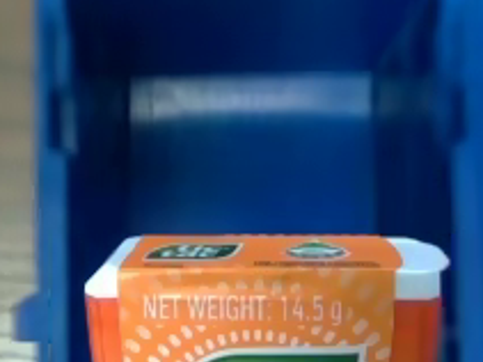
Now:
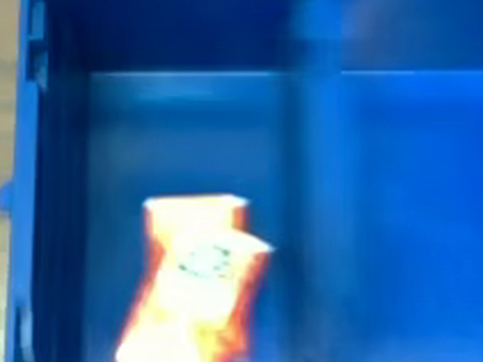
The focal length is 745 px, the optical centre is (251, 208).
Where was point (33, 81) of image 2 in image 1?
[58, 149]
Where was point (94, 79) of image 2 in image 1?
[132, 94]
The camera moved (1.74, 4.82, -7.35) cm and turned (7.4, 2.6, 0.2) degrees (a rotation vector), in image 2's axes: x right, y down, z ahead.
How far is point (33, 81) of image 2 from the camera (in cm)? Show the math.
Same point in image 1: (58, 149)
Lens distortion: small
With the camera's turn undone = (58, 149) rotated by (-7.4, -2.6, -0.2) degrees = (22, 246)
Parallax in y = 246 - 81 = 165 px
Pixels from centre = 246 - 208 = 38 px
Depth = (focal length × move down - pixels from centre × move ahead) / parallax = (745 × 4.82 - 38 × (-7.35)) / 165 = (3590.9 - (-279.3)) / 165 = 3870.2 / 165 = 23.5 cm
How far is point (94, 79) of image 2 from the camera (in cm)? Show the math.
Same point in image 1: (132, 94)
Lens distortion: small
With the camera's turn undone = (132, 94) rotated by (-7.4, -2.6, -0.2) degrees = (98, 191)
Parallax in y = 191 - 79 = 112 px
Pixels from centre = 191 - 208 = -17 px
Depth = (focal length × move down - pixels from centre × move ahead) / parallax = (745 × 4.82 - (-17) × (-7.35)) / 112 = (3590.9 - 124.95) / 112 = 3465.95 / 112 = 30.9 cm
